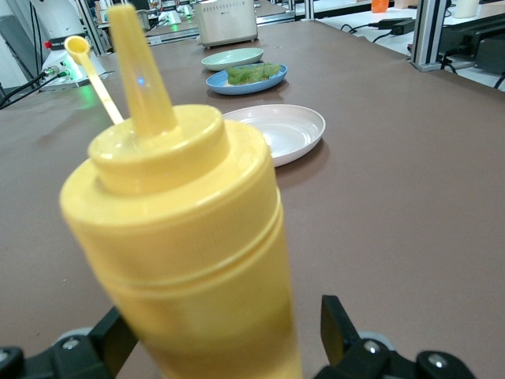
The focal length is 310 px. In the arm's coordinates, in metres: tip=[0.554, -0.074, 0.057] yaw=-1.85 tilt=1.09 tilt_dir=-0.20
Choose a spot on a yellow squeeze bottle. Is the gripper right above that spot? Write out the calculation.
Yellow squeeze bottle: pixel (172, 207)
Going straight down, the gripper lands at: (252, 359)
Error right in the picture ~ 0.008 m, after correcting for the viewing angle (in raw pixels, the point is left of the landing spot)
Error up in the picture ~ -0.048 m, after correcting for the viewing angle (in raw pixels, the point is above the landing spot)
Picture right, in the arm's axes = (cos(yaw), sin(yaw)) = (cos(-1.85), sin(-1.85)) = (-0.276, -0.961)
Picture up, in the arm's axes = (-sin(yaw), cos(yaw)) = (0.961, -0.276)
Move = error right * picture right + error up * picture up = 0.008 * (-0.276, -0.961) + (-0.048) * (0.961, -0.276) = (-0.048, 0.006) m
Goal = tip + move = (0.554, -0.074) + (-0.048, 0.006) = (0.506, -0.068) m
Length of the move = sqrt((-0.048)**2 + 0.006**2) = 0.048 m
Lined up (within 0.02 m)? 0.048 >= 0.02, so no
